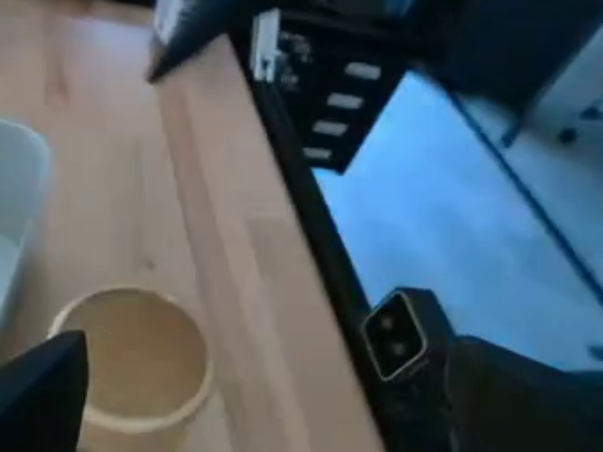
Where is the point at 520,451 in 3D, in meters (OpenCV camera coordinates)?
(0.031, 0.033, 0.089)

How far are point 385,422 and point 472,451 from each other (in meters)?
0.260

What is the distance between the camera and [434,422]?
0.343m

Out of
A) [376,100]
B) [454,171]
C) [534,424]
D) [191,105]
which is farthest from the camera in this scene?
[454,171]

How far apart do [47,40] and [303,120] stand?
1.133 feet

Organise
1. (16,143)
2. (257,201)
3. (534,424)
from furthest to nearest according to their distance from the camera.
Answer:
1. (257,201)
2. (16,143)
3. (534,424)

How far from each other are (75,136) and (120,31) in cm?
17.3

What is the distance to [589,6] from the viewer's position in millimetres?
2401

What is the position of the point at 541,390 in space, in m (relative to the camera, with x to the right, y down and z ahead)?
(0.033, 0.023, 0.085)

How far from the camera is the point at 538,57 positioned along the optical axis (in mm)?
2512

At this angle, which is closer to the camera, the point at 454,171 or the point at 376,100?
the point at 376,100

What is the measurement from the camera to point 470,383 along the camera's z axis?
101mm

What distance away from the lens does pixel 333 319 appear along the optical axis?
0.392 metres

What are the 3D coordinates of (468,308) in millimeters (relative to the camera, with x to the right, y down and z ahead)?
(450, 231, 1676)

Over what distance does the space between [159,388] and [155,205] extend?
21.2 cm

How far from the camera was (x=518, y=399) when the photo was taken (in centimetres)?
8.9

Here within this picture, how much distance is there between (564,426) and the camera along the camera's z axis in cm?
8.0

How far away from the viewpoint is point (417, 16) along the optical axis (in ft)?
2.394

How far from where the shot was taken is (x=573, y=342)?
1759mm

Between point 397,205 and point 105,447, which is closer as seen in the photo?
point 105,447

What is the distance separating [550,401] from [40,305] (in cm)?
28.8

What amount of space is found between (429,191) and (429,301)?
1692mm

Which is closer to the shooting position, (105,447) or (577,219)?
(105,447)
